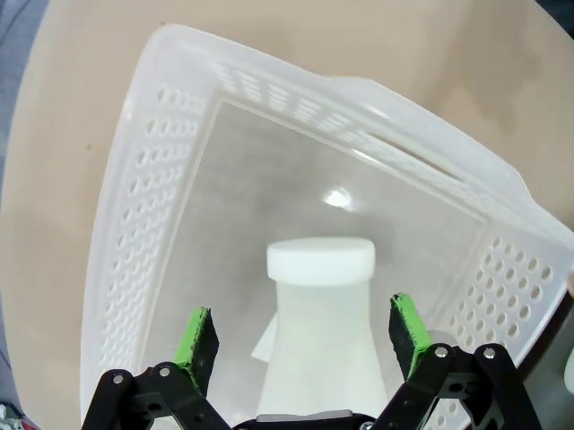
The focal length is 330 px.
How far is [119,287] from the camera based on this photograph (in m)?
0.14

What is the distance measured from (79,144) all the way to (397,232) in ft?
0.67

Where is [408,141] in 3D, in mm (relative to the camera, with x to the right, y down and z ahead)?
(42, -27, 105)

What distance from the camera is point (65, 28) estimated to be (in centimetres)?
14.9

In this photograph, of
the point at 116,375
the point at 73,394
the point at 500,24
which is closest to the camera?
the point at 116,375

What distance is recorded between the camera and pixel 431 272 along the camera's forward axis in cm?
19.6

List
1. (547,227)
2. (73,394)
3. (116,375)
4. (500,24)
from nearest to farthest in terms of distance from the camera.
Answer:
(116,375)
(547,227)
(500,24)
(73,394)

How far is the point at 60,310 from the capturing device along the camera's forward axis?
0.658 feet

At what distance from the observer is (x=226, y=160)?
6.90 inches

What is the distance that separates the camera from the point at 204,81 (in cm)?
13.7

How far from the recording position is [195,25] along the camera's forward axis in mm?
156

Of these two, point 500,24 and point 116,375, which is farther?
point 500,24

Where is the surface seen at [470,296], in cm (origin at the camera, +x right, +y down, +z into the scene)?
(11.9, 5.0, 18.4)

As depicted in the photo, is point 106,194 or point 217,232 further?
point 217,232

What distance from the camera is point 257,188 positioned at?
0.18 m

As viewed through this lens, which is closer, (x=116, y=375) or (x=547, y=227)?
(x=116, y=375)

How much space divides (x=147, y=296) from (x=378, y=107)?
6.72 inches

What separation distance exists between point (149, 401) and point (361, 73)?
0.599 feet

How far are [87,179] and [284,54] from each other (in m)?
0.14

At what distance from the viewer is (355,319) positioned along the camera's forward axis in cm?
14.0

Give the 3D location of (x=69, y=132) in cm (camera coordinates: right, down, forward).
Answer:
(-13.7, -5.5, 16.8)

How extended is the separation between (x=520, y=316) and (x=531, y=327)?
0.034 feet

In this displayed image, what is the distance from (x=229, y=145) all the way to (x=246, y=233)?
5.1 cm
